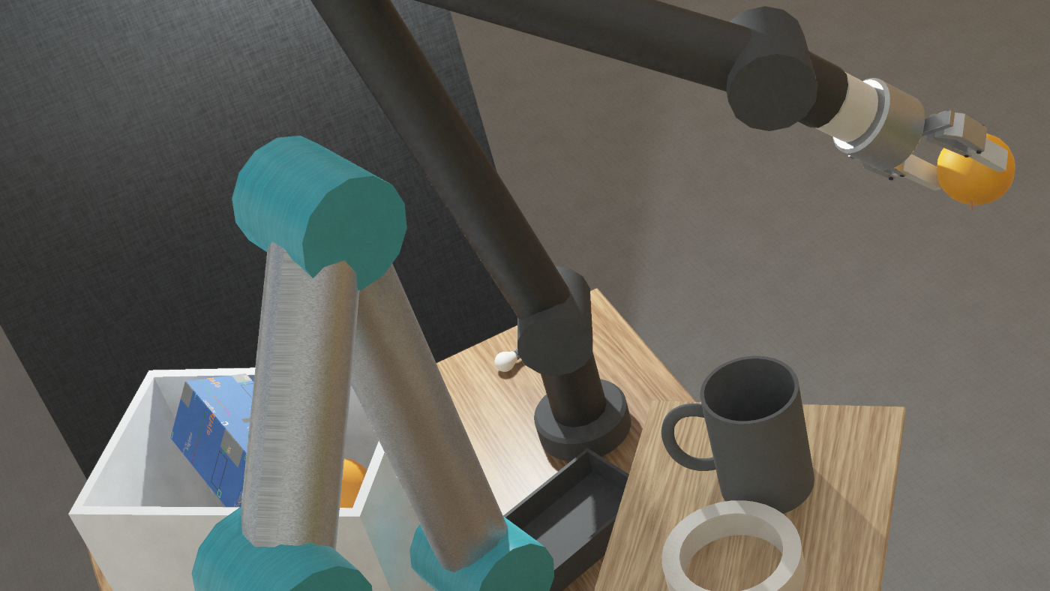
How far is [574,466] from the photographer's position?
171.3 centimetres

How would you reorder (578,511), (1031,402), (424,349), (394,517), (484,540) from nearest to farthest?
(424,349) → (484,540) → (394,517) → (578,511) → (1031,402)

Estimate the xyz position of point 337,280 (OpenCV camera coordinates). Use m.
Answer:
(-0.134, -0.010, 1.157)

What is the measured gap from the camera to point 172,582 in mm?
1578

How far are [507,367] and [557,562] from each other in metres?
0.309

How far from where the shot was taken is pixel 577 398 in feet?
5.651

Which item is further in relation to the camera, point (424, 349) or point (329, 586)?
point (424, 349)

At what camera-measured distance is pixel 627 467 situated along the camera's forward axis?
1733mm

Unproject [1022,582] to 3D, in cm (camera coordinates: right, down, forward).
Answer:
(75.9, 43.8, 248.2)

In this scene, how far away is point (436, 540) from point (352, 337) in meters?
0.290

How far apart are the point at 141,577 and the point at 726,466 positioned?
654 millimetres

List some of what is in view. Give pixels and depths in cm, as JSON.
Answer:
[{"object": "mug", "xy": [753, 447], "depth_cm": 119.3}]

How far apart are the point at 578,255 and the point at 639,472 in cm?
208.0

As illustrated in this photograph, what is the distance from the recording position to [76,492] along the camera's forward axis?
315.4 cm

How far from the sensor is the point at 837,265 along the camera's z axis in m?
3.159

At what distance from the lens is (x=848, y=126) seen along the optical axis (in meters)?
1.480

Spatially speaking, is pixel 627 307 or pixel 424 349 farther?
pixel 627 307

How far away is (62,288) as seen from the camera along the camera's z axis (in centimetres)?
209.8
